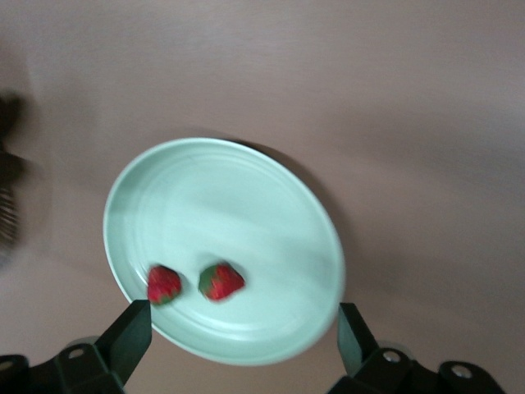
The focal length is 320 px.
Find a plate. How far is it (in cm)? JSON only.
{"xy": [222, 206], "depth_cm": 25.2}
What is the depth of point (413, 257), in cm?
23.2
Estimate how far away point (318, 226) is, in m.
0.229
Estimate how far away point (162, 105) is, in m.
0.242
